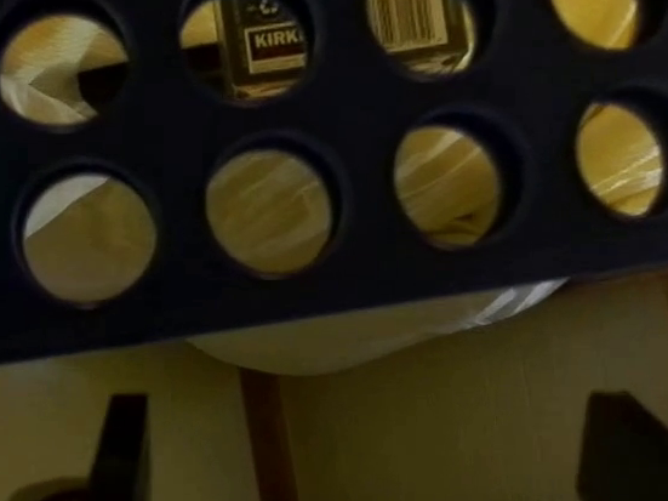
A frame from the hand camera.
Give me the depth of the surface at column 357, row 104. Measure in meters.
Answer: 0.173 m
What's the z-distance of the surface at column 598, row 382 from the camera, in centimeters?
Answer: 175.6 cm
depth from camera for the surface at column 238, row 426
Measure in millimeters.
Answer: 1928 mm
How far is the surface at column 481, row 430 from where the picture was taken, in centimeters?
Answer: 184.1 cm
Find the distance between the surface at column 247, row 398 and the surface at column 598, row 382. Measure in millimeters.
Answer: 736 mm
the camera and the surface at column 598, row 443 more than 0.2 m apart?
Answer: no
